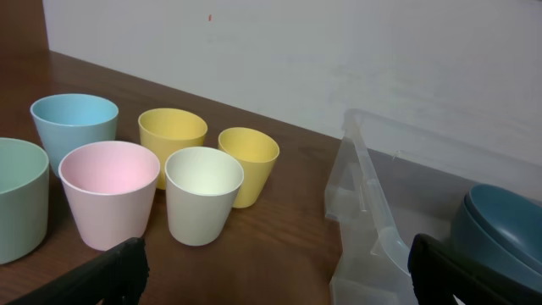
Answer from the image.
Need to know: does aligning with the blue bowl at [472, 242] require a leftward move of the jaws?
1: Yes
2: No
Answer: 2: No
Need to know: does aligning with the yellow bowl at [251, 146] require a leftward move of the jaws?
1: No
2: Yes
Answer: 2: Yes
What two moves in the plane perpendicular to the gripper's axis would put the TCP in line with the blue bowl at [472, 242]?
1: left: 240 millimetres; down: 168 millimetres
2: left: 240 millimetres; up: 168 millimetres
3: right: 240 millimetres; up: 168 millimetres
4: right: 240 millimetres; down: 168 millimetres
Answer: 4: right: 240 millimetres; down: 168 millimetres
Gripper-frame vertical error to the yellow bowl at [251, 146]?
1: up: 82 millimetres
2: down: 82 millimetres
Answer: 2: down: 82 millimetres
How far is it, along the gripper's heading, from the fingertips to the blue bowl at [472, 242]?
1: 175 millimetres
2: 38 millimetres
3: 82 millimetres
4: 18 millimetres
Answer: 1: 175 millimetres
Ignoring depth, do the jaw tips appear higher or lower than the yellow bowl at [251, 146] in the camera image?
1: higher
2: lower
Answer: 2: lower
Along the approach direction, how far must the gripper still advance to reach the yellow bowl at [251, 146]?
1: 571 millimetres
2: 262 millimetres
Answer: 2: 262 millimetres
